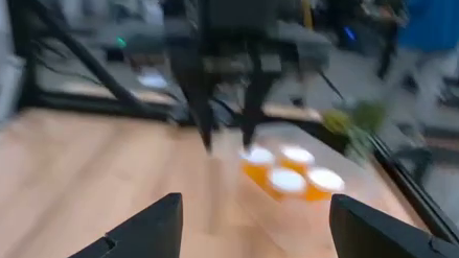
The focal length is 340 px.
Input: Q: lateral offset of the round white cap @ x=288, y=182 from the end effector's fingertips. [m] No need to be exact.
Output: right by 0.07 m
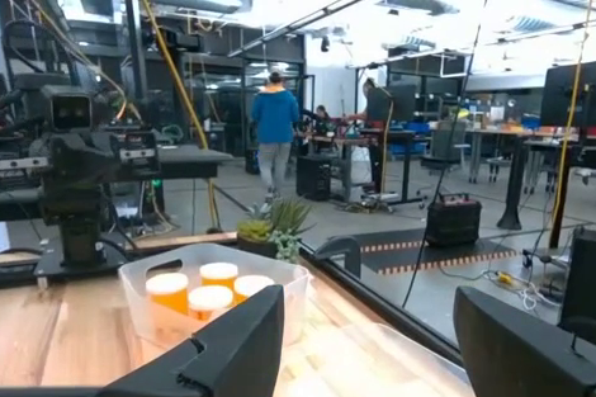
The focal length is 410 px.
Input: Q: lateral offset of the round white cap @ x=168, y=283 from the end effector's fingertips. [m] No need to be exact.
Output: left by 0.21 m
